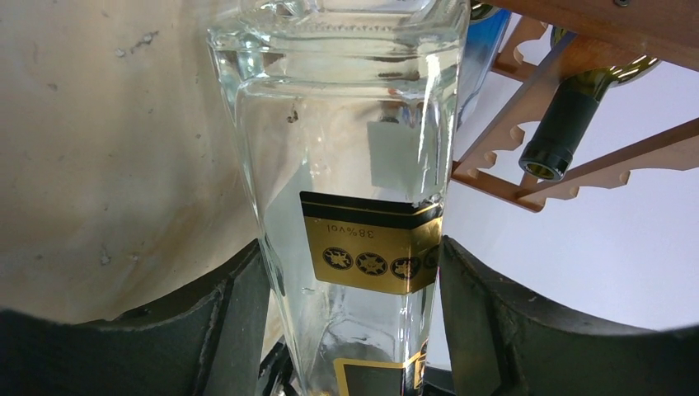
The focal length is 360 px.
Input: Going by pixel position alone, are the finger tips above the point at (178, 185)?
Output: no
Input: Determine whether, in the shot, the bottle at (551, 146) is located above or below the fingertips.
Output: above
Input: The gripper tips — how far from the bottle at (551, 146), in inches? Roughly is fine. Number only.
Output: 6
